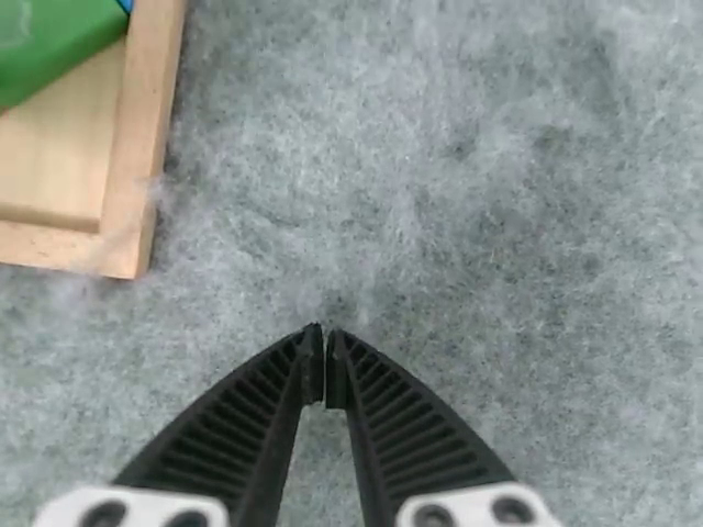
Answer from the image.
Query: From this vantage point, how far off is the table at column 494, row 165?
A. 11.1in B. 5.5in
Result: B
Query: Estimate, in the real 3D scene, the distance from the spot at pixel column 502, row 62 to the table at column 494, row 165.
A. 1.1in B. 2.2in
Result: A
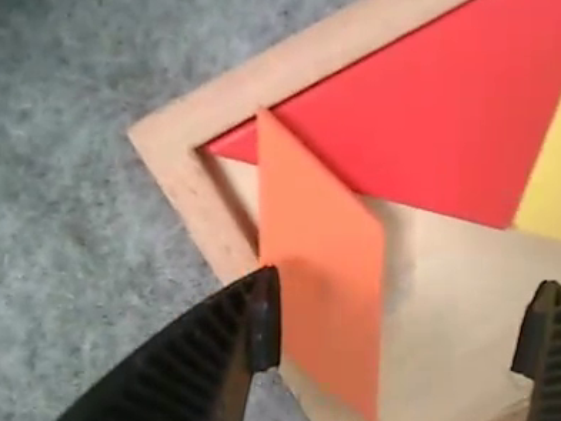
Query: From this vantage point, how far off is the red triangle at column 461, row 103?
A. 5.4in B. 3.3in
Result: A
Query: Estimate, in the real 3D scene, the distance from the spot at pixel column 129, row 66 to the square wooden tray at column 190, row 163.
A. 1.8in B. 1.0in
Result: B
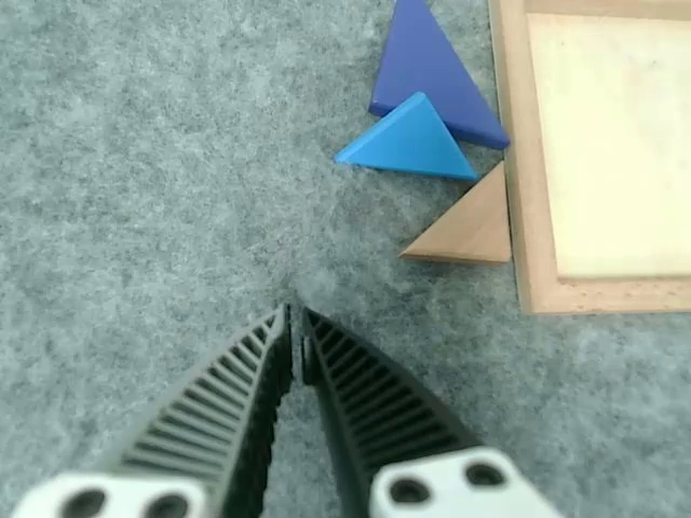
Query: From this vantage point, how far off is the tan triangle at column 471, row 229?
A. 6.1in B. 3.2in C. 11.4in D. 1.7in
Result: A
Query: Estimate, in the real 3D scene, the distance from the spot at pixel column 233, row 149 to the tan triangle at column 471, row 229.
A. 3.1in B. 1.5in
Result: A
